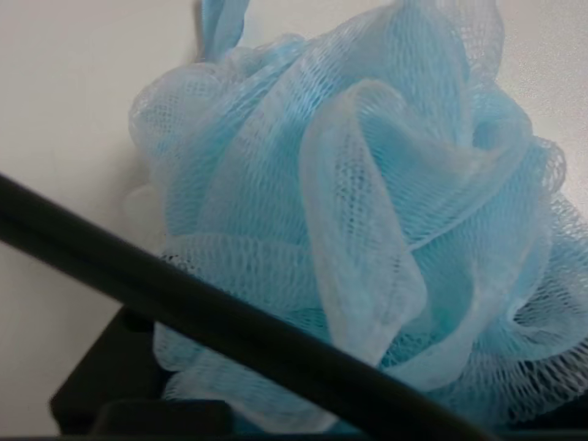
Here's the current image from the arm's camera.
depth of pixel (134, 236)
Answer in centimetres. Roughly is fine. 16 centimetres
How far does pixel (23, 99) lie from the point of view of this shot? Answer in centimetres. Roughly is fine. 16 centimetres
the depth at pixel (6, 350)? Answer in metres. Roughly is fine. 0.16 metres
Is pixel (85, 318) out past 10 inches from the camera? Nope
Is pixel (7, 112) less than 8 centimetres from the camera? Nope
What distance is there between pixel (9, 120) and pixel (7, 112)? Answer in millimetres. 4 millimetres
